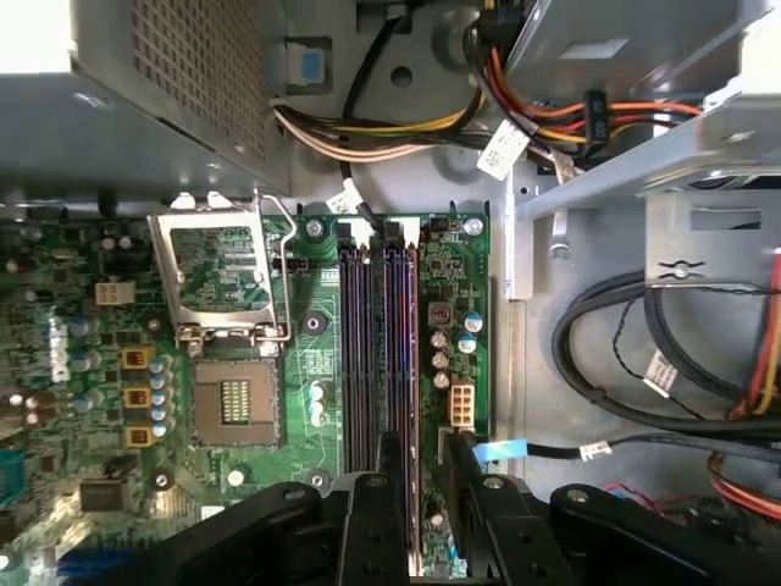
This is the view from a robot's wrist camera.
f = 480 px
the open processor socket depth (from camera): 22.5 centimeters
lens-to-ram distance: 21.2 centimeters
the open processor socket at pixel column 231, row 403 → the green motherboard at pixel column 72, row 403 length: 7.7 centimeters
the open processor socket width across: 3.9 centimeters
